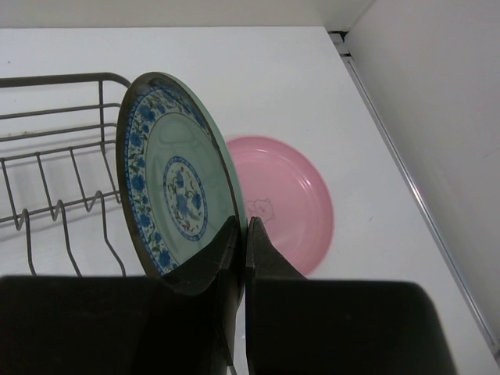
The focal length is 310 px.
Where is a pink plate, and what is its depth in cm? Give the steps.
Location: (285, 191)
Edges: (233, 139), (330, 245)
Span in pixels = sqrt((330 - 233)^2 + (245 - 139)^2) = 144 px
Actual span: about 19.2 cm
Distance = focal length * actual span / span in pixels = 310 * 19.2 / 144 = 41.3 cm
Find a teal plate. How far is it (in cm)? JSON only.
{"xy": [180, 185], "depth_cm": 19.1}
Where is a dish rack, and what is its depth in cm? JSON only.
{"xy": [45, 144], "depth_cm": 33.8}
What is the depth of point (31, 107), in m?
0.35
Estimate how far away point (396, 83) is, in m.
0.59
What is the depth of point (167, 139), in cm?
18.6
